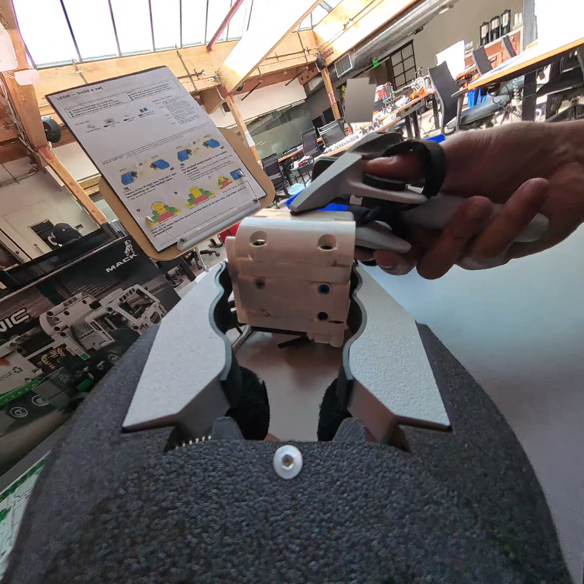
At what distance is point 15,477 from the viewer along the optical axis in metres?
0.322

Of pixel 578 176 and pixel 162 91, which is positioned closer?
pixel 578 176

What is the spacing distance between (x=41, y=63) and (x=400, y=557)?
25.123 ft

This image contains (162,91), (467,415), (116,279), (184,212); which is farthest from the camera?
(162,91)

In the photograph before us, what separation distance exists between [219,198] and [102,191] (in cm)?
23.5

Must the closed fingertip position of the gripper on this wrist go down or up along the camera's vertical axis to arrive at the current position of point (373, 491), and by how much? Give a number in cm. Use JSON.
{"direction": "down", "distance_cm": 5.2}

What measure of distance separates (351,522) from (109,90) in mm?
860

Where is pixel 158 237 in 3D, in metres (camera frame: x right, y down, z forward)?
(-0.284, -0.116, 0.518)

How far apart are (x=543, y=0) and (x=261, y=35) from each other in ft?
15.401

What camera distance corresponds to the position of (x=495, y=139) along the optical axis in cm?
15.4

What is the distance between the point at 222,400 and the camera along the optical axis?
69mm

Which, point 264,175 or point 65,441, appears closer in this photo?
point 65,441

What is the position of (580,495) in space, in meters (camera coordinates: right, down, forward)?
(0.148, 0.104, 0.125)

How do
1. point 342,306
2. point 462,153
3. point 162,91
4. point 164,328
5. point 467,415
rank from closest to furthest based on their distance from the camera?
point 467,415
point 164,328
point 342,306
point 462,153
point 162,91

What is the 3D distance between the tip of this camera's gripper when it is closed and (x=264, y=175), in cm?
54.2

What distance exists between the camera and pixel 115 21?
15.071 ft

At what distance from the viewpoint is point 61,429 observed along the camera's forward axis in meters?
0.373

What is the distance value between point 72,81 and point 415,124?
6.383 m

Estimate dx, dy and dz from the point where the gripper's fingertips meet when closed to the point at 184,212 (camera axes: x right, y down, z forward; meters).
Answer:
(-0.239, -0.163, 0.391)

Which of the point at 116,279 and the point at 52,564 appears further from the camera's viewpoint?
the point at 116,279

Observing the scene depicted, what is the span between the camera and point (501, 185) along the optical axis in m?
0.162

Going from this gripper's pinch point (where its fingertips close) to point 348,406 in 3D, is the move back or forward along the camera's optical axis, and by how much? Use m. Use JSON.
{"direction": "back", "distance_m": 0.078}

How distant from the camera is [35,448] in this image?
0.357 meters

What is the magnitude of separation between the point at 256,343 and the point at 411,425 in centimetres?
29.7

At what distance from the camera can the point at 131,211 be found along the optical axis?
0.518 m

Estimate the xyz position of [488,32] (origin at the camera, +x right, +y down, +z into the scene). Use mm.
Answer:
(3808, -5048, 4759)

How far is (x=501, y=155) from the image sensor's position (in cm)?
15.4
